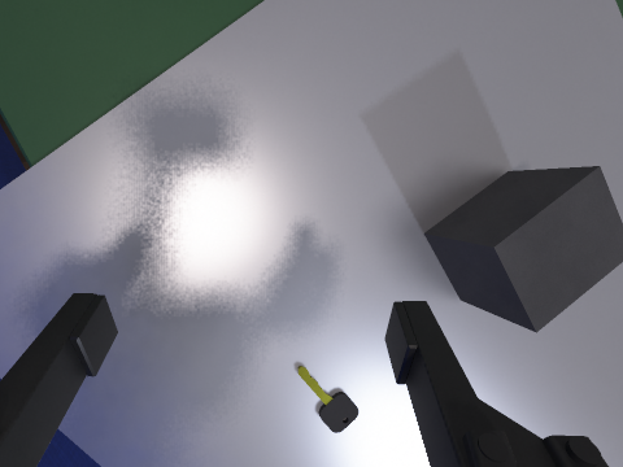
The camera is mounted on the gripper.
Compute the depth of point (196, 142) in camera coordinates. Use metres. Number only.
0.185
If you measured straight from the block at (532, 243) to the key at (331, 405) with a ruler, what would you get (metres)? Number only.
0.144
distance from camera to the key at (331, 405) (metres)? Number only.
0.224
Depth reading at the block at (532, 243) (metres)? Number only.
0.187
